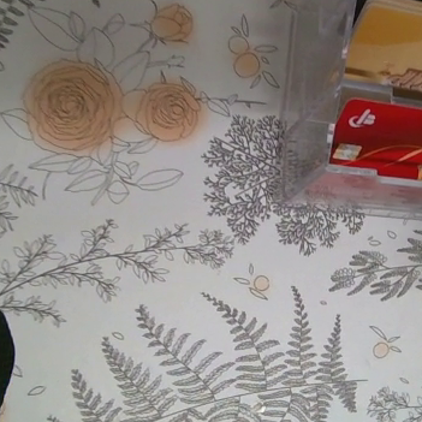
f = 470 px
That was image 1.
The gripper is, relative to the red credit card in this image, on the left.
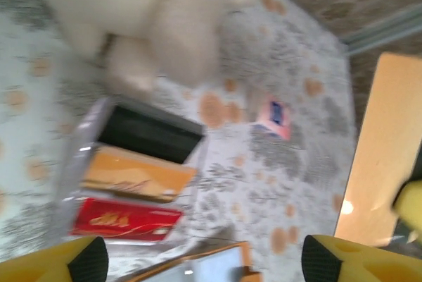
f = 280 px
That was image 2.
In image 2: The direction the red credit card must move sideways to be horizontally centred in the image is right.
